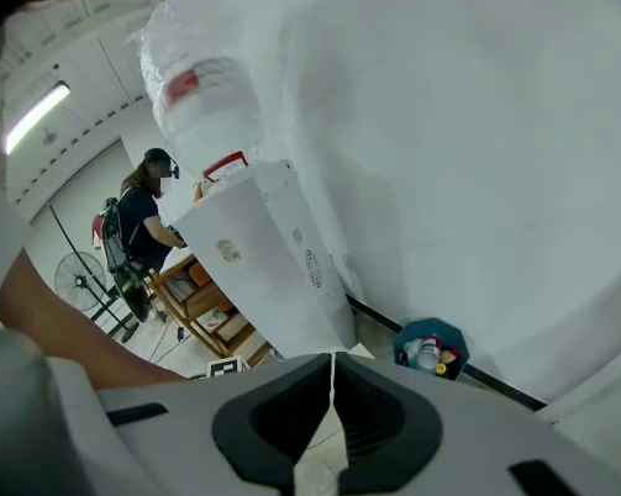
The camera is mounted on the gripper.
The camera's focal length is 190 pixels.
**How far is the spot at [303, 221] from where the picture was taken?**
That's 57.5 cm.

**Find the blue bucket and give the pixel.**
[433, 349]

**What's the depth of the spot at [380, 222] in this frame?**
The spot at [380, 222] sits about 50.2 cm away.

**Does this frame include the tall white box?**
yes

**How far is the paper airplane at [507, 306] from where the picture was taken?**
This image doesn't seem to have a paper airplane in it.

